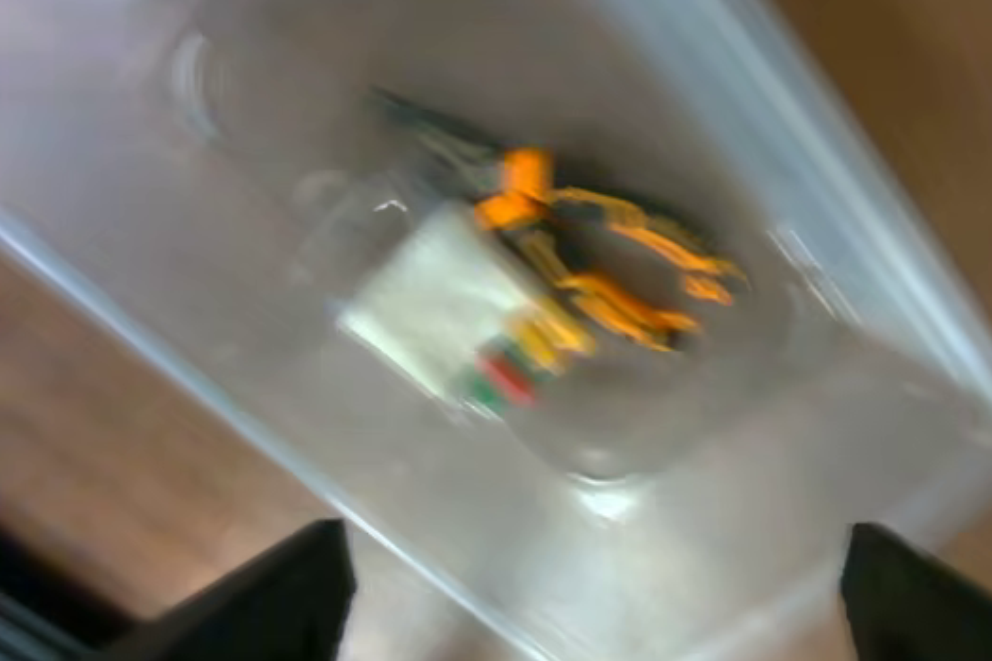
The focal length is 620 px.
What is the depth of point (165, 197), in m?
0.255
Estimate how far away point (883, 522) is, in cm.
32.3
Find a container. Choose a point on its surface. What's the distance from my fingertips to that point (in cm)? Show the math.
Where the fingertips would meet: at (588, 551), depth ≈ 9.5 cm
Container: at (186, 129), depth ≈ 24.7 cm
Ahead = object depth - fingertip depth = 24.7 - 9.5 = 15.2 cm
Right of the fingertips ≈ -16.4 cm
Down from the fingertips ≈ -11.5 cm
Total distance = sqrt(ahead^2 + right^2 + down^2) = sqrt(15.2^2 + (-16.4)^2 + (-11.5)^2) = 25.1 cm
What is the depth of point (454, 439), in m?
0.298
